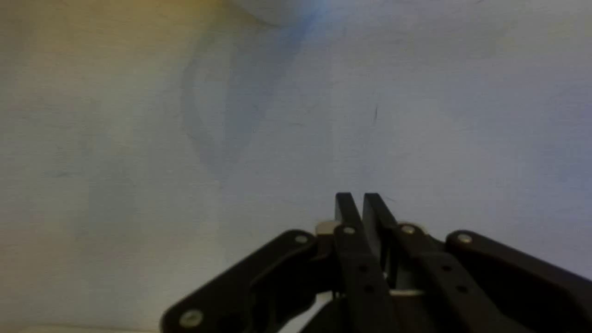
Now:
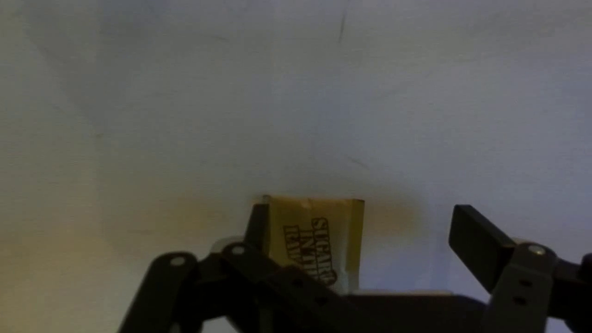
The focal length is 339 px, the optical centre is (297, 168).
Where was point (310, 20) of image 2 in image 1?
[356, 110]
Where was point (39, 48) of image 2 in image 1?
[188, 134]
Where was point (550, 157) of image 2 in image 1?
[523, 190]
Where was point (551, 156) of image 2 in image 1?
[523, 189]
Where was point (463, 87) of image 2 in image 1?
[459, 147]
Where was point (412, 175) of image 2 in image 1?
[429, 205]
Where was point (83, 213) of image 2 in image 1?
[209, 237]
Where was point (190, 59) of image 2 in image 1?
[281, 137]
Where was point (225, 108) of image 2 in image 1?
[303, 166]
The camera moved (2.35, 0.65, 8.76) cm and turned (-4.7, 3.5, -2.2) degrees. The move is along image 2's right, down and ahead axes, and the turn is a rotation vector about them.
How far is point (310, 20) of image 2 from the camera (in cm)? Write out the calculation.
In image 1: (356, 110)
Lens distortion: small
Corrected for the turn = (356, 110) rotated by (4.7, -3.5, 2.2) degrees = (338, 84)
Shift in y = 84 - 20 = 64 px
Pixels from centre = 84 - 168 = -84 px
Depth = (focal length * move down - pixels from centre * move ahead) / shift = (339 * 0.65 - (-84) * 8.76) / 64 = (220.35 - (-735.84)) / 64 = 956.19 / 64 = 14.9 cm
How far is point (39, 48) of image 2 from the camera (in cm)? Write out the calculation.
In image 1: (188, 134)
Lens distortion: small
Corrected for the turn = (188, 134) rotated by (4.7, -3.5, 2.2) degrees = (165, 100)
Shift in x = 165 - 39 = 126 px
Pixels from centre = 165 - 297 = -132 px
Depth = (focal length * move right - pixels from centre * move ahead) / shift = (339 * 2.35 - (-132) * 8.76) / 126 = (796.65 - (-1156.32)) / 126 = 1952.97 / 126 = 15.5 cm
